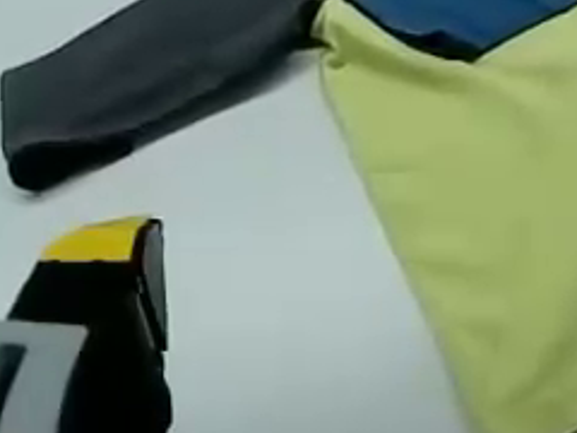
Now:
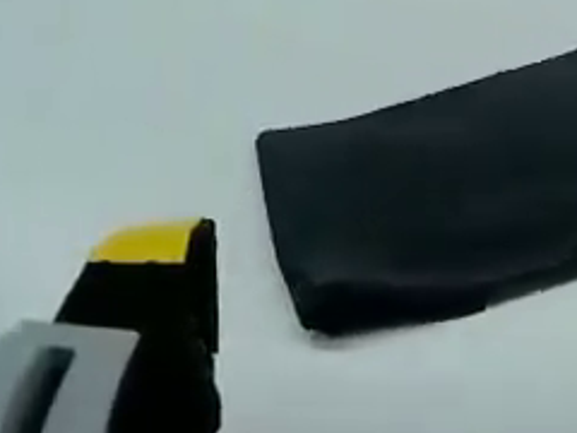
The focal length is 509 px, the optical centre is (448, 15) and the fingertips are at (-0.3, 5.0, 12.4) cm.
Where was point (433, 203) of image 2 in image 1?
[103, 83]
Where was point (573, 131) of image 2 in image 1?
[218, 7]
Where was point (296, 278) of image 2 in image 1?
[9, 158]
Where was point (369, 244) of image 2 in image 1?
[55, 121]
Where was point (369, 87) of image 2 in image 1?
[84, 17]
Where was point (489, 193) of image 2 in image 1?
[142, 67]
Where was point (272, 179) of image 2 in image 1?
[6, 100]
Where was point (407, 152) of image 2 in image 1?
[93, 56]
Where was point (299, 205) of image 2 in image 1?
[18, 112]
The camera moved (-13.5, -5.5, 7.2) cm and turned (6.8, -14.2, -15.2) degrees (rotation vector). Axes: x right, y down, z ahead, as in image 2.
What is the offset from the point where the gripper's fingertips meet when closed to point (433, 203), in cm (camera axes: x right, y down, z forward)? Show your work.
In image 1: (103, 83)
Lens distortion: too large to triangulate
Estimated depth ≈ 20.6 cm
Right of the camera ≈ -0.6 cm
Down from the camera ≈ 8.0 cm
From the fingertips = (right, down, depth) - fingertips = (-0.6, 8.0, 20.6) - (-0.3, 5.0, 12.4) = (-0.3, 3.0, 8.2) cm
Between the fingers? no
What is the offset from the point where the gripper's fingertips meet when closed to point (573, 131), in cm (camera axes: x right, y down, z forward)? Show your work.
In image 1: (218, 7)
Lens distortion: too large to triangulate
Estimated depth ≈ 25.3 cm
Right of the camera ≈ 6.4 cm
Down from the camera ≈ 6.0 cm
From the fingertips = (right, down, depth) - fingertips = (6.4, 6.0, 25.3) - (-0.3, 5.0, 12.4) = (6.7, 1.0, 12.9) cm
Between the fingers? no
